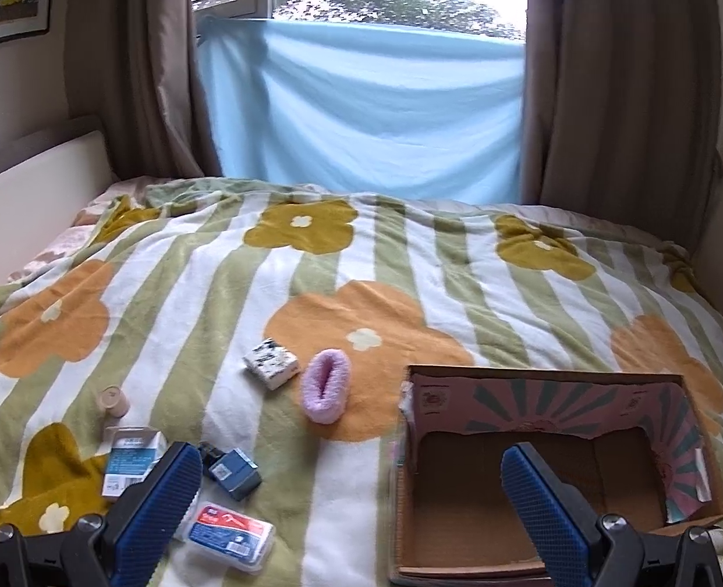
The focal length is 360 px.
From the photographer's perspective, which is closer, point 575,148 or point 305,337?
point 305,337

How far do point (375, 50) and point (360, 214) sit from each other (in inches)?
24.82

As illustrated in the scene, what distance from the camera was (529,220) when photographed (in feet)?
2.80

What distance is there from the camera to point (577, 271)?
2.186ft

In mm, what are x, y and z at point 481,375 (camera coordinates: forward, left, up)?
(292, -104, -68)

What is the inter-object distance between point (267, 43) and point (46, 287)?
100.5 cm

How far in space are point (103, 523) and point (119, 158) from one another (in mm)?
1375

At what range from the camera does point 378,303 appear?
0.55 meters

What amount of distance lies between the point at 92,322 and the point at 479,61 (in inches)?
48.94

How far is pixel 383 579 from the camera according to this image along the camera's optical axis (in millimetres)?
232

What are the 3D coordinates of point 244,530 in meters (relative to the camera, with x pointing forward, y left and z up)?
(0.254, 0.104, -0.207)

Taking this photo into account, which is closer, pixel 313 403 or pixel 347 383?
pixel 313 403

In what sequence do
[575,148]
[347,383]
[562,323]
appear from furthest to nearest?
[575,148] > [562,323] > [347,383]

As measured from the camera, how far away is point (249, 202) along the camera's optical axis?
2.972 feet

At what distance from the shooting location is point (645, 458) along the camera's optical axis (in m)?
0.28

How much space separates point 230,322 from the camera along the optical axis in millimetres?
506

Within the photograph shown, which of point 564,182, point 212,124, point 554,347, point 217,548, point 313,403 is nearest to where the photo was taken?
point 217,548

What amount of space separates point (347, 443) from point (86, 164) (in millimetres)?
1104

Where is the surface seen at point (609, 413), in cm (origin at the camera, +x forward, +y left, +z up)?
(29.1, -26.1, -11.3)

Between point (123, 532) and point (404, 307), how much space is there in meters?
0.51

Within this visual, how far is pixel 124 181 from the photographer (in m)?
0.93

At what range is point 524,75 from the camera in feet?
2.81

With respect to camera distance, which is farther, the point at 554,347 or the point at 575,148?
the point at 575,148
